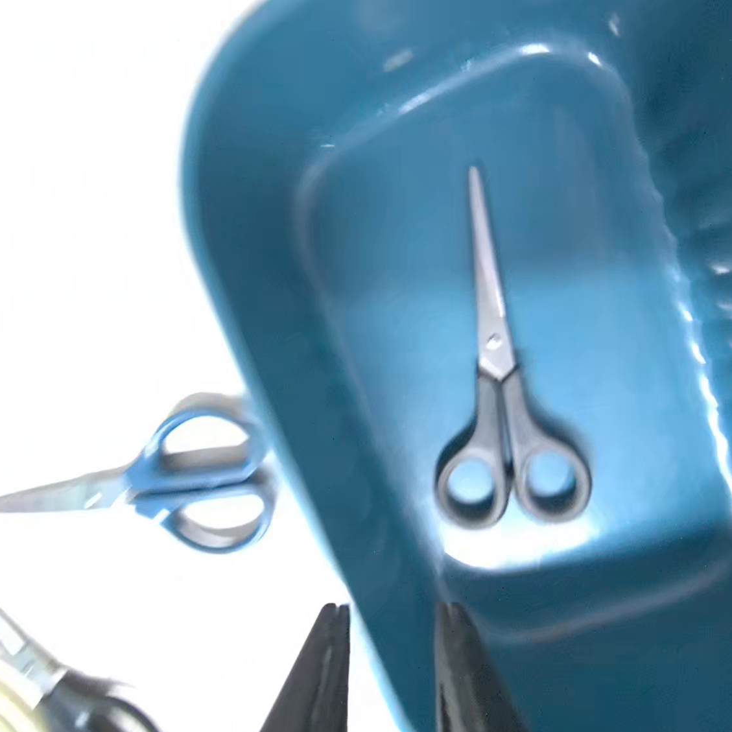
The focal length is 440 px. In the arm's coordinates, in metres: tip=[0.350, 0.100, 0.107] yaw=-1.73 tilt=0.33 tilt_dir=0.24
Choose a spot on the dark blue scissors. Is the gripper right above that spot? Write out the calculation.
Dark blue scissors: pixel (165, 482)
Spot straight below the gripper: (414, 466)
Offset right in the image: about -0.117 m
Offset up in the image: about -0.013 m
Image right, in the arm's axes = (cos(yaw), sin(yaw)) = (cos(-1.73), sin(-1.73)) = (-0.159, -0.987)
Image up, in the arm's axes = (-sin(yaw), cos(yaw)) = (0.987, -0.159)
Move = offset right * image right + offset up * image up = -0.117 * (-0.159, -0.987) + (-0.013) * (0.987, -0.159) = (0.006, 0.118) m
Goal = tip + move = (0.350, 0.100) + (0.006, 0.118) = (0.356, 0.218) m
Length of the move = sqrt(0.006^2 + 0.118^2) = 0.118 m
Lined up (within 0.02 m)? 0.118 >= 0.02, so no
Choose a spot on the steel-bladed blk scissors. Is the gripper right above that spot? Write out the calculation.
Steel-bladed blk scissors: pixel (506, 444)
Spot straight below the gripper: (414, 466)
Offset right in the image: about 0.039 m
Offset up in the image: about 0.011 m
Image right, in the arm's axes = (cos(yaw), sin(yaw)) = (cos(-1.73), sin(-1.73)) = (-0.159, -0.987)
Image up, in the arm's axes = (-sin(yaw), cos(yaw)) = (0.987, -0.159)
Move = offset right * image right + offset up * image up = 0.039 * (-0.159, -0.987) + 0.011 * (0.987, -0.159) = (0.005, -0.040) m
Goal = tip + move = (0.350, 0.100) + (0.005, -0.040) = (0.355, 0.060) m
Length of the move = sqrt(0.005^2 + (-0.040)^2) = 0.040 m
Lined up (within 0.02 m)? 0.040 >= 0.02, so no
